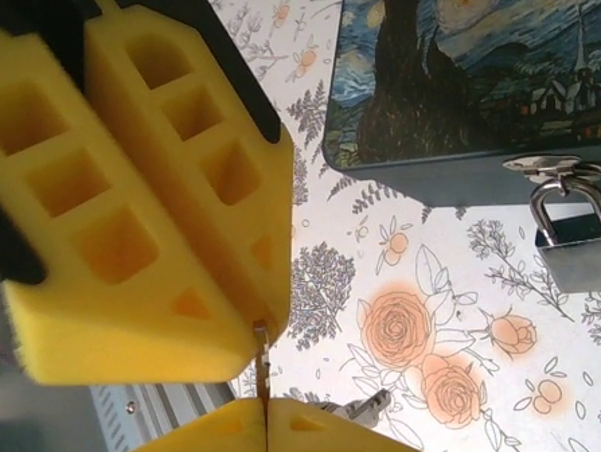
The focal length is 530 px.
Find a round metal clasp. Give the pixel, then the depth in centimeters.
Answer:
[559,168], 17.5 centimeters

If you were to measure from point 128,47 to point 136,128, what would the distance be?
1.4 cm

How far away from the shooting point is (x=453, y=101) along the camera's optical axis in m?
0.187

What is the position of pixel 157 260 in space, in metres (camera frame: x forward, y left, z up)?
(0.076, 0.021, -0.005)

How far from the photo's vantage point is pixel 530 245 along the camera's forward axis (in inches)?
9.19

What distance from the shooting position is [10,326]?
0.217 feet

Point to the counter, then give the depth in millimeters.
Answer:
(494, 429), 226 millimeters

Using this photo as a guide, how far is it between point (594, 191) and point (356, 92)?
9.4cm

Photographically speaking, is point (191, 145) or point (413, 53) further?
point (413, 53)

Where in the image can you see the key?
(261,366)

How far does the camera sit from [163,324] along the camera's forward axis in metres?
0.073

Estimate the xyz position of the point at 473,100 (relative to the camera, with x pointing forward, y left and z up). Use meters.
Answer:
(0.182, -0.058, 0.043)

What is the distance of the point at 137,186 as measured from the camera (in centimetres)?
7.8

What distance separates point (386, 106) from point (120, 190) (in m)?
0.149

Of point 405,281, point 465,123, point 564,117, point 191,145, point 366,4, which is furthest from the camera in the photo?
point 405,281

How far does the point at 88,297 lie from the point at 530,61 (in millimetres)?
156

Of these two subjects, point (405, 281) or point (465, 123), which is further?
point (405, 281)

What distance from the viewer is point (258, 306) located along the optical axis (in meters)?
0.087

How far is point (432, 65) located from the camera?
19.6 centimetres

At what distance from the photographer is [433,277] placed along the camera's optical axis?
0.856 feet
